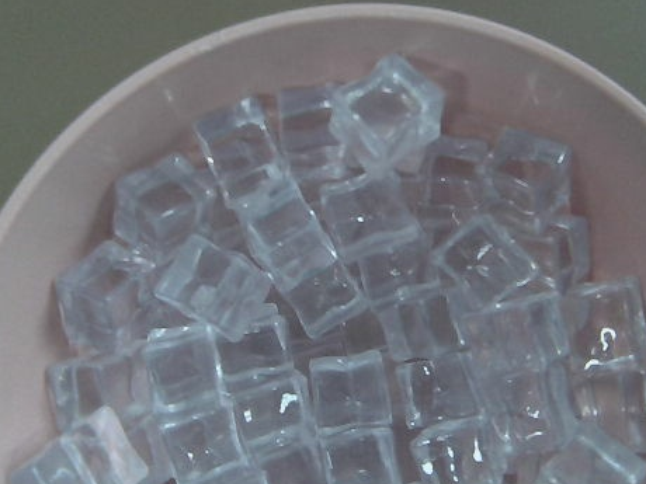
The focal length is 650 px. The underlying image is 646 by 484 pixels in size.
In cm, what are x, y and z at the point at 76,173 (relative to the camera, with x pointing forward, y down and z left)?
(16.8, -1.8, 6.3)

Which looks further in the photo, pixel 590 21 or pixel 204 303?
pixel 590 21

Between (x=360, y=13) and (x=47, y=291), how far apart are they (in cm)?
11.1

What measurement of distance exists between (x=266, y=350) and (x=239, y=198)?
1.85 inches

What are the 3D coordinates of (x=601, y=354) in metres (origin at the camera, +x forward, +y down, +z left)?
(0.197, 0.034, -0.085)

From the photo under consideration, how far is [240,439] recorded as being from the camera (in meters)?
0.198

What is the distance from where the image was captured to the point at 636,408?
0.194 meters

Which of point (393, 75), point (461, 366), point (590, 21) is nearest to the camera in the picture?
point (393, 75)

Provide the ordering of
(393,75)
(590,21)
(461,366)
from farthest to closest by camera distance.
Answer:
1. (590,21)
2. (461,366)
3. (393,75)

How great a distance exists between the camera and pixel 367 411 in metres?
0.203

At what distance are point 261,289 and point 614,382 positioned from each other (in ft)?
0.361

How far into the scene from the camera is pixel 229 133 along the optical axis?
0.621 ft

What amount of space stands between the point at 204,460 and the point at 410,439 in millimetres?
62

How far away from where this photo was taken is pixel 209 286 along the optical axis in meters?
0.194

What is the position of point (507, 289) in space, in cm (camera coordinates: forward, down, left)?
(20.0, 1.5, -5.7)

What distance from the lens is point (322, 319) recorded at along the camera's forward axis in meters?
0.200

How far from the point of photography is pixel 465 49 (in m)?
0.173

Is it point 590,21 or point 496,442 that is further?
point 590,21

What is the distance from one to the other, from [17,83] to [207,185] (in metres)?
0.110

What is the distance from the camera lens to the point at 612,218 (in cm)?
19.6

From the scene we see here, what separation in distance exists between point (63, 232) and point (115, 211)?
1.6 centimetres

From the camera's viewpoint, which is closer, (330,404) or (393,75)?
(393,75)

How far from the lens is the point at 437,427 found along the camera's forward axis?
202mm
